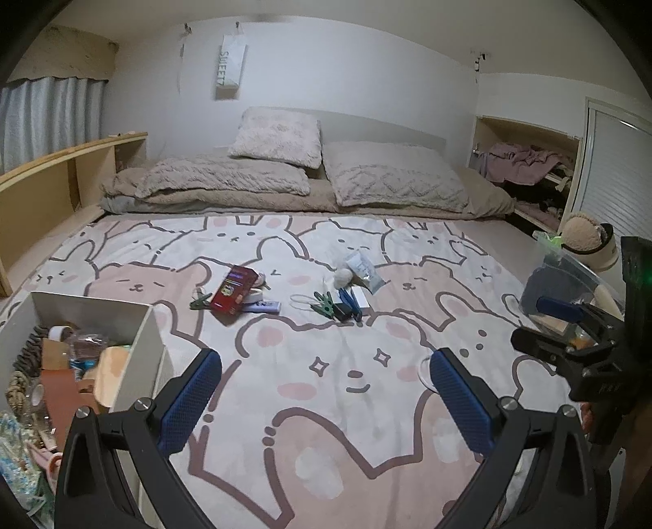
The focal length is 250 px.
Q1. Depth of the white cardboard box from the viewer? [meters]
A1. About 0.240 m.

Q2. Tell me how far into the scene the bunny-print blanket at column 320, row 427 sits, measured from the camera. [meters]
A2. About 0.256 m.

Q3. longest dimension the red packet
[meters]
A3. About 0.087 m.

